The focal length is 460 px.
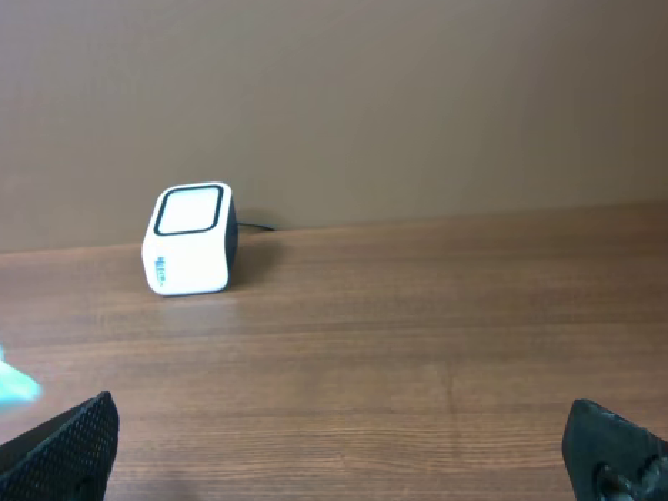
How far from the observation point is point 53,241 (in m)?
0.664

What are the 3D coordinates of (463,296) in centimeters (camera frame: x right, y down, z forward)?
(12.7, 4.5, 45.2)

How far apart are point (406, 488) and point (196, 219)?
0.359m

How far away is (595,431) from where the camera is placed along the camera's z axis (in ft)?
0.271

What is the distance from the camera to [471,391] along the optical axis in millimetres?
340

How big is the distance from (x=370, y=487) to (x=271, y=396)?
110 millimetres

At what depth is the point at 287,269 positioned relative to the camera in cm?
54.1

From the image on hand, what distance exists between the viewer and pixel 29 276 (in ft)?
1.944

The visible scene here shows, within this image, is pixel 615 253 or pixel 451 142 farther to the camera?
pixel 451 142

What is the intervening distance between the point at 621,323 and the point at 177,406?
1.224ft

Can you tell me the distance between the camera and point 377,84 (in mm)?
551

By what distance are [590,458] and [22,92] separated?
690mm

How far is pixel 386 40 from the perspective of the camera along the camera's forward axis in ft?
1.733

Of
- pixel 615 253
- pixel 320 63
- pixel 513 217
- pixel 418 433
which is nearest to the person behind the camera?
pixel 418 433

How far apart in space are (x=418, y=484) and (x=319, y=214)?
408 mm

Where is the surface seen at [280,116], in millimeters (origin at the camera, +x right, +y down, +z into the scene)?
(-65, -165, 572)

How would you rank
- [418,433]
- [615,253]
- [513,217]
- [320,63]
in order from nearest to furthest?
[418,433], [615,253], [320,63], [513,217]

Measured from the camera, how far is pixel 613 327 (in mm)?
388

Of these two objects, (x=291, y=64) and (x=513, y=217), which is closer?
(x=291, y=64)

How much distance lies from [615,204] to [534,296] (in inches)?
10.68

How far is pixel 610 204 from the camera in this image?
609 mm

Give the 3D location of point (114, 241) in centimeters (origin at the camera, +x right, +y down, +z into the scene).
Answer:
(-31.1, -1.2, 66.1)

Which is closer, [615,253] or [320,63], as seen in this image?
[615,253]
